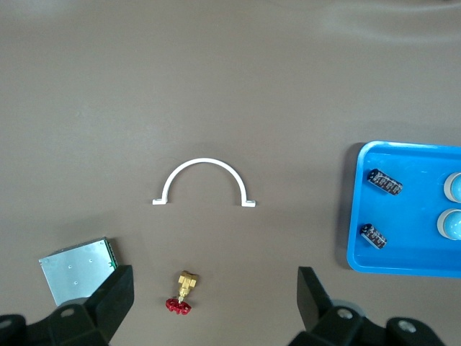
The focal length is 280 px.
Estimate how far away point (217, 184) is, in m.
0.561
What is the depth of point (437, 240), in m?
0.583
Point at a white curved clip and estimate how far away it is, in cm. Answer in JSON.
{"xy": [245, 203], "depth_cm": 54.0}
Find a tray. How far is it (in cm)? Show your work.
Position in the image: (416, 250)
Edge pixels: (403, 274), (410, 143)
Span in pixels = √((410 - 403)² + (274 - 143)²) = 131 px
True span ≈ 26.1 cm
Depth = focal length × true span / span in pixels = 280 × 26.1 / 131 = 55.8 cm
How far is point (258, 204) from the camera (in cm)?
56.7
